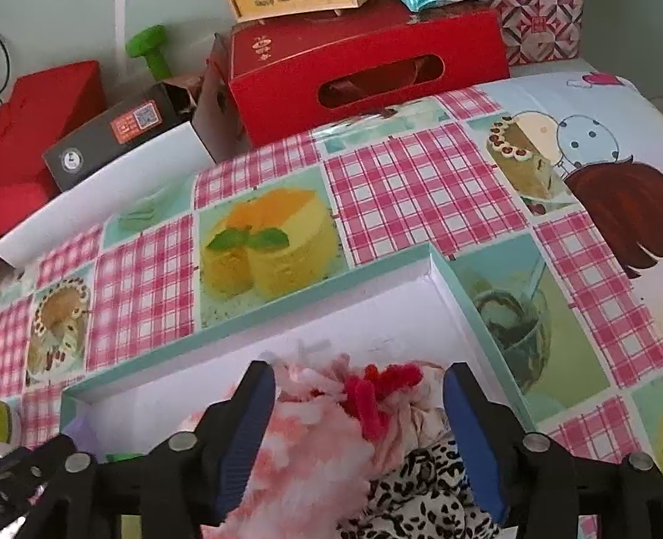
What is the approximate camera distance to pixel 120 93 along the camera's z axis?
0.56m

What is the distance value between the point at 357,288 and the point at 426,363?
0.197 feet

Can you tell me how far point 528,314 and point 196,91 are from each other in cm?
39.8

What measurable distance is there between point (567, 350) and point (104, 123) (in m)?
0.47

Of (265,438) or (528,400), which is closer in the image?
(265,438)

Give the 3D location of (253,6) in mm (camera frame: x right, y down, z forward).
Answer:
(-116, -368, 425)

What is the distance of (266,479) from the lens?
0.11 m

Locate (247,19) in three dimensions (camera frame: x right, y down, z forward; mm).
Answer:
(-128, -359, 447)

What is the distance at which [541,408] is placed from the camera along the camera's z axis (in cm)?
16.7

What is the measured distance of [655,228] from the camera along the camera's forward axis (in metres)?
0.19

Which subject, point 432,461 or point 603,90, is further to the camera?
point 603,90

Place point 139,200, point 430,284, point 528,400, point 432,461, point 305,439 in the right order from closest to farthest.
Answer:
point 305,439
point 432,461
point 528,400
point 430,284
point 139,200

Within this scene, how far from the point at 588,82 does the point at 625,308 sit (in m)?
0.26

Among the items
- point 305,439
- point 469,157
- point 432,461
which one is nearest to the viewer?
point 305,439

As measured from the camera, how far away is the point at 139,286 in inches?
11.49

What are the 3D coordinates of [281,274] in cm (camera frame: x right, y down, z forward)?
(-3.5, 0.4, 25.8)

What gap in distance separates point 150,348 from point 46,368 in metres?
0.15

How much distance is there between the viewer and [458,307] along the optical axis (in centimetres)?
19.6

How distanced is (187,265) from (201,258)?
1.3 cm

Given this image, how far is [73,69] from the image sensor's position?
1.500 ft

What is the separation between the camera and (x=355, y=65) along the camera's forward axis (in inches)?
14.59

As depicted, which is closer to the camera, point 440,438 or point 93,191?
point 440,438

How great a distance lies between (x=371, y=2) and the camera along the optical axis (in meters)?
0.41
